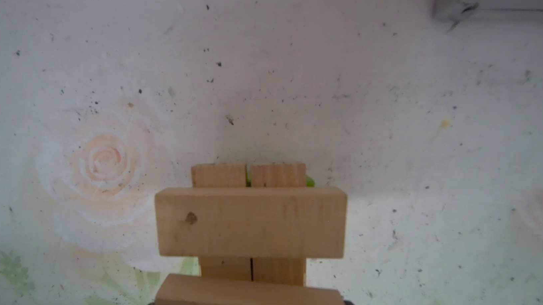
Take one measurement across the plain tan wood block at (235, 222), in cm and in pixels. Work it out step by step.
True size ≈ 7.5 cm
Edge pixels: (157, 222), (345, 222)
Size in the image = 345 − 157 = 188 px
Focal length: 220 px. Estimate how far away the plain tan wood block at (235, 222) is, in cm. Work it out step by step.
Distance = focal length × true size ÷ size in the image = 220 × 7.5 ÷ 188 = 8.8 cm
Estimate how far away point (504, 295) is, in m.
0.150
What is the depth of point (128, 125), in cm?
14.3
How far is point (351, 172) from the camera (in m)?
0.141
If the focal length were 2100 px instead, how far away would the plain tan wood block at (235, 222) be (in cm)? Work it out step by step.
Distance = focal length × true size ÷ size in the image = 2100 × 7.5 ÷ 188 = 83.8 cm
